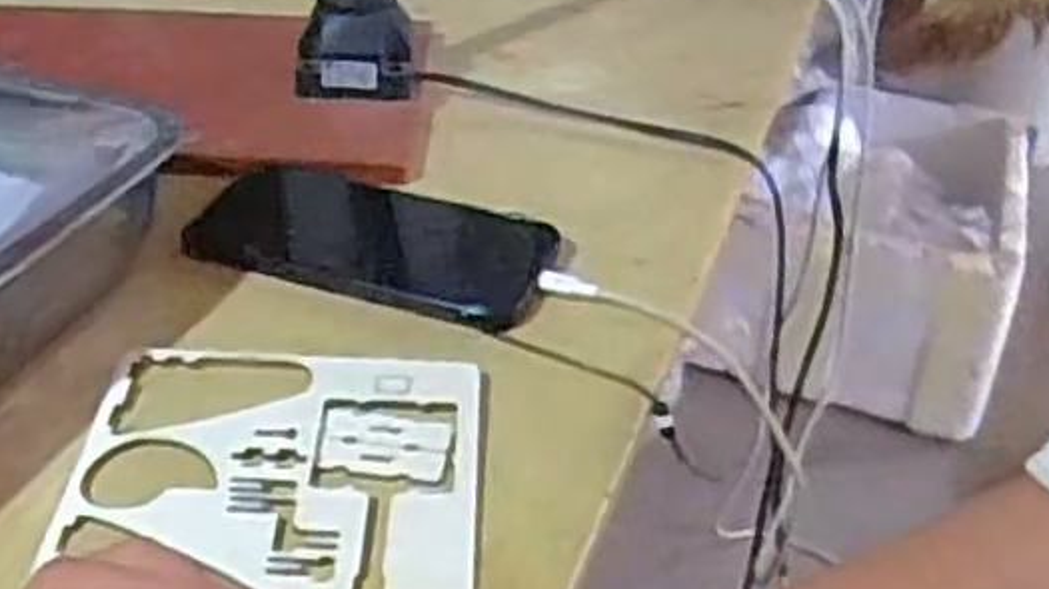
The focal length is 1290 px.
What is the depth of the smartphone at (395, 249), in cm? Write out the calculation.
Opposite edges: (207, 205), (541, 287)
Actual span across the line of sight ≈ 15.8 cm
Span in the image = √((541 − 207)² + (287 − 205)²) = 344 px
Distance = focal length × actual span / span in the image = 1290 × 15.8 / 344 = 59.2 cm
